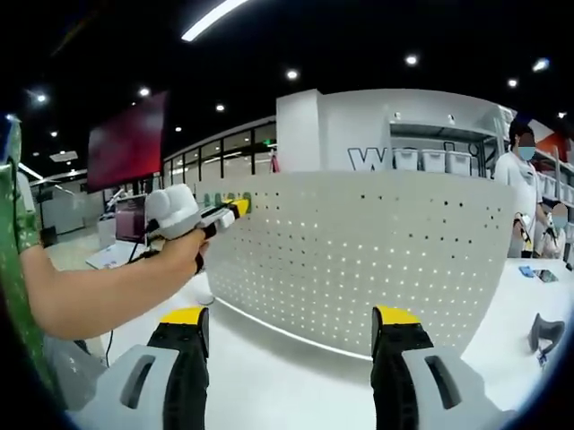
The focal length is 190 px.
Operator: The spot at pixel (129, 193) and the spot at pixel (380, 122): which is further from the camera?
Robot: The spot at pixel (129, 193), by depth.
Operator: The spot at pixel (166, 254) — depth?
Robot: Maybe 0.22 meters.
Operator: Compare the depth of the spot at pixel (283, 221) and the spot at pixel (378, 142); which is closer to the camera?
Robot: The nearer one is the spot at pixel (283, 221).
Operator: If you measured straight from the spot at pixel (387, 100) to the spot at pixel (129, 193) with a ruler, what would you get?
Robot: Around 5.08 meters.
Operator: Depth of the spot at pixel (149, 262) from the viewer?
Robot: Somewhere near 0.20 meters.
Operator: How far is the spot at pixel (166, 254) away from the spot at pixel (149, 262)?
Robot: About 0.03 meters apart.
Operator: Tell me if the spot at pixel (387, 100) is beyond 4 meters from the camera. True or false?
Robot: False
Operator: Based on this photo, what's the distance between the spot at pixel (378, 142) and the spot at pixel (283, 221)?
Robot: Approximately 2.55 meters.
